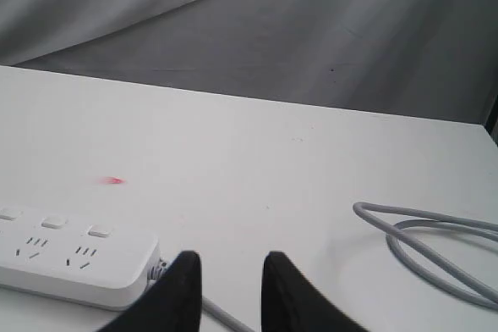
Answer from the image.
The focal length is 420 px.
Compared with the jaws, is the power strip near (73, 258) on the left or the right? Left, no doubt.
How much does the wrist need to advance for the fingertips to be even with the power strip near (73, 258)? 0.177 m along the approach axis.
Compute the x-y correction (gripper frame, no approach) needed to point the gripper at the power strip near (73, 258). Go 0.114 m left and 0.088 m down.
